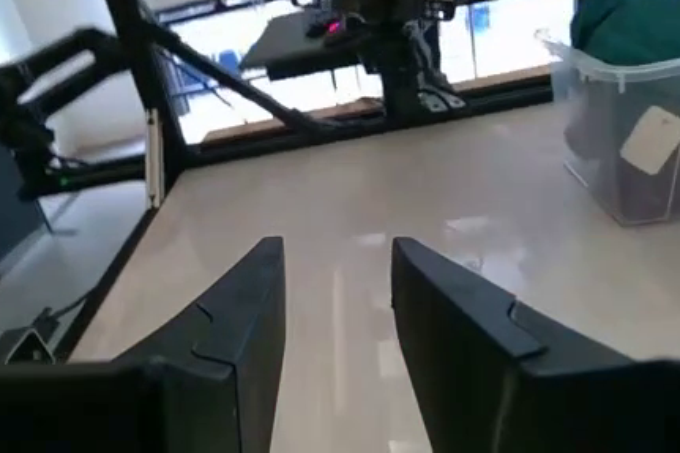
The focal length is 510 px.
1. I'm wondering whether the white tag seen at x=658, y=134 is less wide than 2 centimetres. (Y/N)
N
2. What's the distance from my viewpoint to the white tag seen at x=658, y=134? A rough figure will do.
It's 41 centimetres away.
